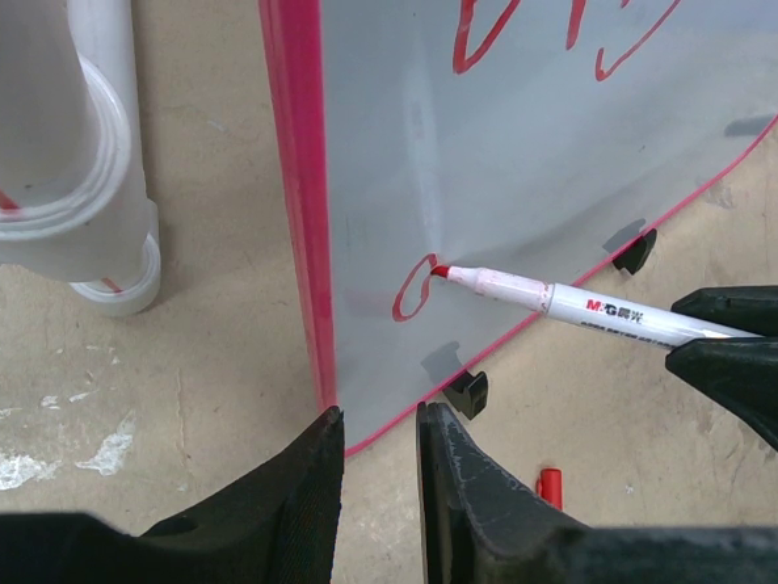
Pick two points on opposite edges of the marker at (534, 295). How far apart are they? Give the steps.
Real size ≈ 7.5 cm
Edges: (434, 269), (700, 338)
Size in the image = √((700 - 434)² + (338 - 269)²) = 275 px
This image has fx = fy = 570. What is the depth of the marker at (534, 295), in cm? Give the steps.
Depth = focal length × real size / size in the image = 570 × 7.5 / 275 = 15.5 cm
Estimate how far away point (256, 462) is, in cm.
26.9
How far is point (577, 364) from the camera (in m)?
0.351
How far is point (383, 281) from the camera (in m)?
0.143
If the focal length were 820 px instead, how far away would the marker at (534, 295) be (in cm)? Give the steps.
Depth = focal length × real size / size in the image = 820 × 7.5 / 275 = 22.4 cm
